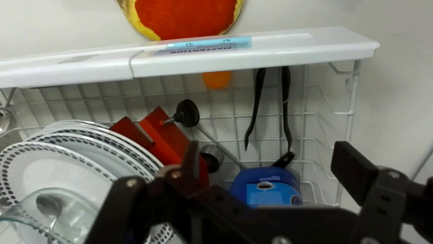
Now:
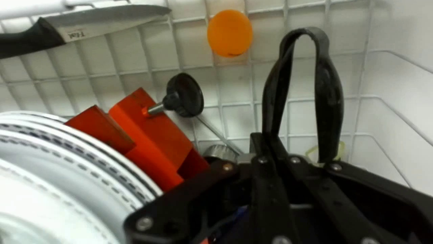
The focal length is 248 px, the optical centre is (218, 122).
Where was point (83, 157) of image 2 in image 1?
[122, 151]
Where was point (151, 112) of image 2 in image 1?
[165, 123]
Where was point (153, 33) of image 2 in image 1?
hidden
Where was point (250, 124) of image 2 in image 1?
[232, 130]
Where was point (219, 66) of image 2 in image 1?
[210, 92]
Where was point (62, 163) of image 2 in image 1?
[109, 155]
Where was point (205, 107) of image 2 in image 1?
[201, 118]
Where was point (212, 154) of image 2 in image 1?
[206, 151]
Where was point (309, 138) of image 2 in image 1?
[273, 141]
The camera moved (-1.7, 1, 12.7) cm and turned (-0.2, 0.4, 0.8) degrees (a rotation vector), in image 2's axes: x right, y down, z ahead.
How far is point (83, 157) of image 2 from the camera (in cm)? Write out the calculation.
In image 1: (122, 151)
Lens distortion: small
Corrected for the turn = (122, 151) rotated by (0.2, -0.4, -0.8) degrees = (120, 152)
Disparity in x = 120 − 83 = 37 px
Pixels from centre = 120 − 218 = -98 px
Depth = (focal length × move right − pixels from centre × move ahead) / disparity = (248 × (-1.7) − (-98) × 12.7) / 37 = (-421.6 − (-1244.6)) / 37 = 823 / 37 = 22.2 cm
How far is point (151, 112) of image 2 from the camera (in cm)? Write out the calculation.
In image 1: (165, 123)
Lens distortion: small
Corrected for the turn = (165, 123) rotated by (0.2, -0.4, -0.8) degrees = (163, 123)
Disparity in x = 163 − 151 = 12 px
Pixels from centre = 163 − 218 = -55 px
Depth = (focal length × move right − pixels from centre × move ahead) / disparity = (248 × (-1.7) − (-55) × 12.7) / 12 = (-421.6 − (-698.5)) / 12 = 276.9 / 12 = 23.1 cm
